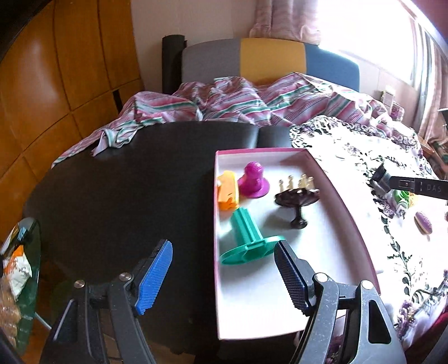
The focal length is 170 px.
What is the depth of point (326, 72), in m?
0.656
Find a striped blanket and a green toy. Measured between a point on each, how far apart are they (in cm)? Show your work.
Striped blanket: at (296, 97), depth ≈ 61.0 cm
Green toy: at (252, 247), depth ≈ 17.4 cm
Gap across the image ≈ 56.0 cm
Depth gap = 61.0 - 17.4 = 43.6 cm
Distance = √(gap across the image² + depth gap²) = √(56.0² + 43.6²) = 71.0 cm
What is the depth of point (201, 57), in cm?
79.4
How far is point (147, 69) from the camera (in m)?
1.058
